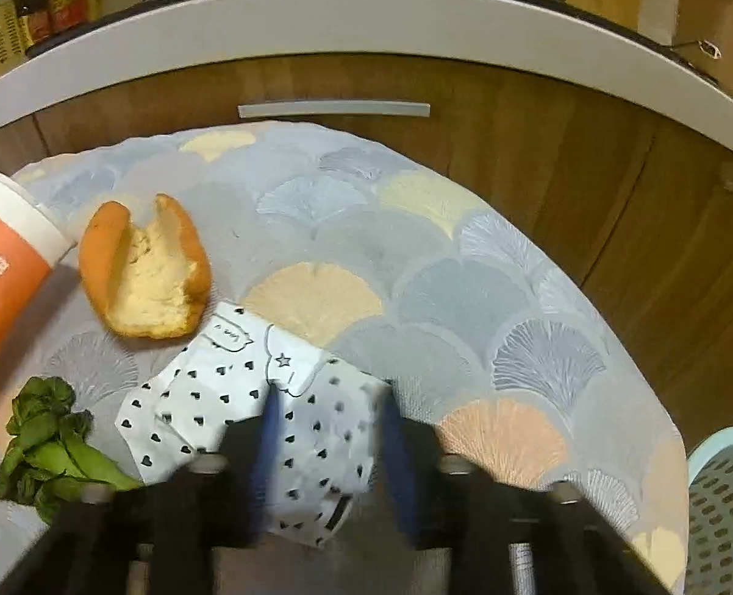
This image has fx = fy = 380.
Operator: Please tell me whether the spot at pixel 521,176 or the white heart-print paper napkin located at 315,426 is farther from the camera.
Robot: the spot at pixel 521,176
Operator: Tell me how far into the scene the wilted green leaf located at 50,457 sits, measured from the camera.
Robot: 8.7 centimetres
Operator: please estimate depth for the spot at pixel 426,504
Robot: 7.2 centimetres
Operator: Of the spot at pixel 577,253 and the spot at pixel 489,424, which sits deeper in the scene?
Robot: the spot at pixel 577,253
